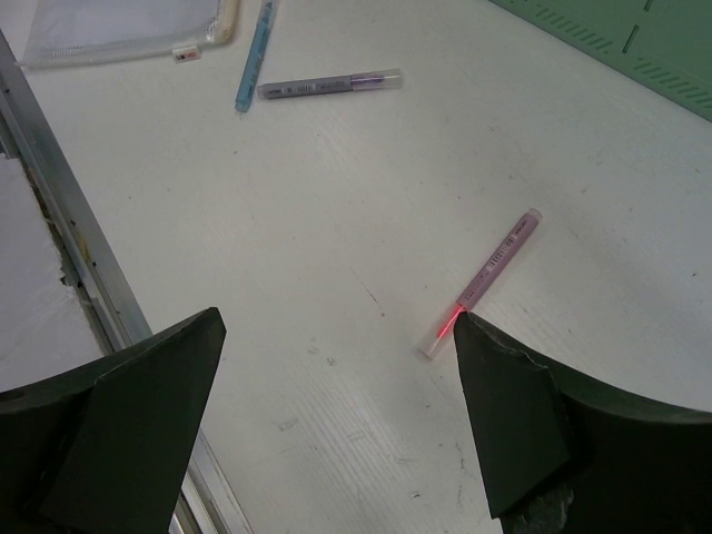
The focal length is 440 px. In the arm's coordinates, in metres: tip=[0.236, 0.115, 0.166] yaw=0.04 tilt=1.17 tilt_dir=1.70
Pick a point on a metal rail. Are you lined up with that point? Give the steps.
Metal rail: at (67, 223)
Going straight down, the gripper lands at: (392, 359)
Gap right in the image ≈ -0.296 m
Gap up in the image ≈ 0.125 m
Image right, in the arm's axes = (cos(yaw), sin(yaw)) = (cos(0.04), sin(0.04)) = (0.999, 0.040)
Image up, in the arm's axes = (-sin(yaw), cos(yaw)) = (-0.040, 0.999)
Move = gap right × image right + gap up × image up = -0.296 × (0.999, 0.040) + 0.125 × (-0.040, 0.999) = (-0.301, 0.113) m
New position = tip + move = (0.236, 0.115) + (-0.301, 0.113) = (-0.065, 0.228) m
Length of the move = √((-0.301)² + 0.113²) = 0.322 m
Lined up (within 0.02 m)? 0.322 ≥ 0.02, so no
